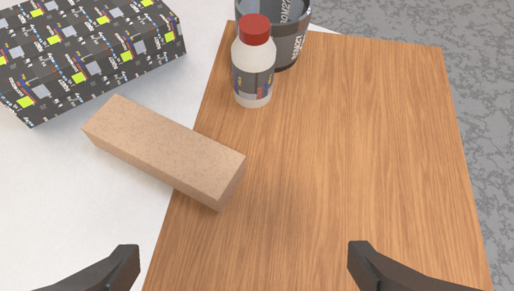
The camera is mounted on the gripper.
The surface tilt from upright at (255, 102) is 1°.
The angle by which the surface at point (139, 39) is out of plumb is 0°.
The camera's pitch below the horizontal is 60°.
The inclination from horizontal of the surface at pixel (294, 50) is 85°.
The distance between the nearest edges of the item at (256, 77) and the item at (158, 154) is 7.2 centimeters.
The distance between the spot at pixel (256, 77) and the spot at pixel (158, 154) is 12.3 centimeters.
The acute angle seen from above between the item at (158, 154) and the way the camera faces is 65°.
